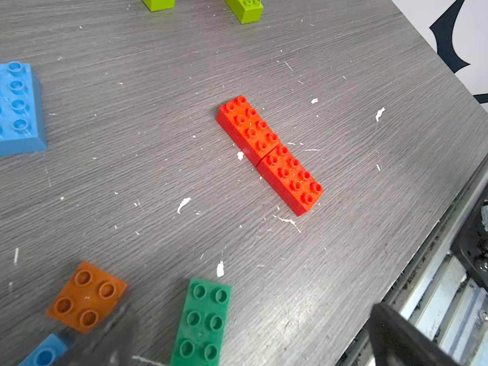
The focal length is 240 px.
**Question:** Which direction, right or left, gets the blue brick near <8, 87> over to the orange square brick near <90, 294>?
**Answer:** right

**Question:** To reach the blue brick near <8, 87>, does the gripper need to move down or up in the image?
**Answer:** up

**Question:** In image coordinates, must the blue brick near <8, 87> move up or down to reach the orange square brick near <90, 294>?
**Answer:** down

